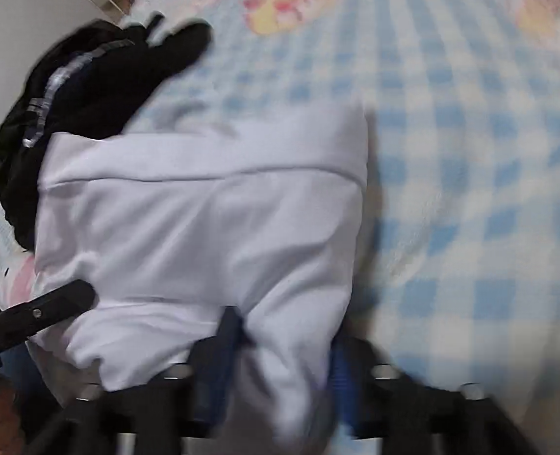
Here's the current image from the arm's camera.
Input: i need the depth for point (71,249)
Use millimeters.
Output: 145 millimeters
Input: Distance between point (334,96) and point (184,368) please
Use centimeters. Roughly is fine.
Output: 14 centimeters
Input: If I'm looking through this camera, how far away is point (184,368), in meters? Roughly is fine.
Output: 0.08 meters
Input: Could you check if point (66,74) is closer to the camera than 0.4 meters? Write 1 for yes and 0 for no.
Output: 1
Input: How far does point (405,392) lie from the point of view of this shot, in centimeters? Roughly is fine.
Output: 6 centimeters
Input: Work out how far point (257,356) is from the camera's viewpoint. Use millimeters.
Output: 100 millimeters
